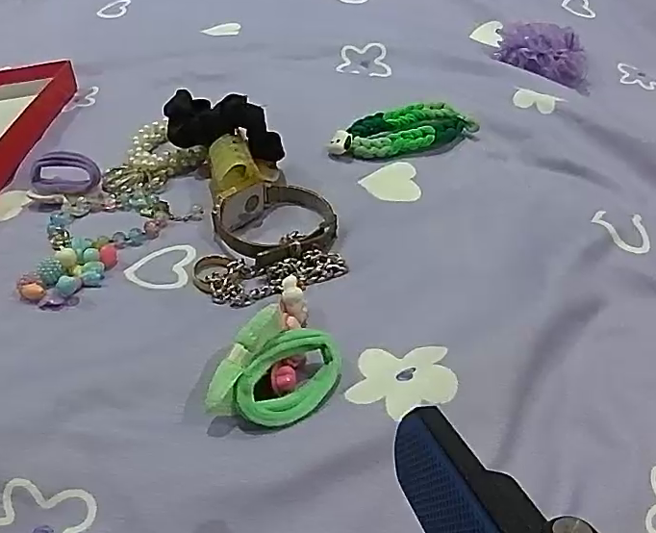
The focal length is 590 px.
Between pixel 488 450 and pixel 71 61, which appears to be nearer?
pixel 488 450

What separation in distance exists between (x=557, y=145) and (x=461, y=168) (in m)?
0.07

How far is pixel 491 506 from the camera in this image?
0.283ft

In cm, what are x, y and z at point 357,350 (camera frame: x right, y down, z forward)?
(1.3, 3.4, 24.1)

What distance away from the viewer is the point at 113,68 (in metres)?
0.48

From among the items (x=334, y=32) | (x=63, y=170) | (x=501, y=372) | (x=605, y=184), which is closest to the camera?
(x=501, y=372)

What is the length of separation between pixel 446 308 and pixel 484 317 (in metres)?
0.02

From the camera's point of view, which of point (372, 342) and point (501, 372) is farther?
point (372, 342)

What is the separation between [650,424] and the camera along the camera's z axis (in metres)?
0.21

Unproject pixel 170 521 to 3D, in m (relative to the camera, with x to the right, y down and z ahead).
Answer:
(-0.049, 0.086, 0.181)

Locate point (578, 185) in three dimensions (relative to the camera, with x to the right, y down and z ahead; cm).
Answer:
(15.4, -4.6, 33.4)

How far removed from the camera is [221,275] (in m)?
0.29

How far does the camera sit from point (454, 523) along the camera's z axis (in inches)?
3.64

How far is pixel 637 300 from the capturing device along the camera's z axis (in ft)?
0.85

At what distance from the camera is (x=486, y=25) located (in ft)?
1.68

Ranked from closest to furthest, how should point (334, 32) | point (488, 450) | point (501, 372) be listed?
point (488, 450)
point (501, 372)
point (334, 32)

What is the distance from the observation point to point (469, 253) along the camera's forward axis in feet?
0.94

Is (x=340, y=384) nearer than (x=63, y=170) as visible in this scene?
Yes

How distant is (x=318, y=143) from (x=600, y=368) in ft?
0.73

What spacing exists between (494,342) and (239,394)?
0.345 feet

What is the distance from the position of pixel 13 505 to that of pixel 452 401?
0.536 ft

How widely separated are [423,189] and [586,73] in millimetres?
217

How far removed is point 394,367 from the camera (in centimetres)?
23.1
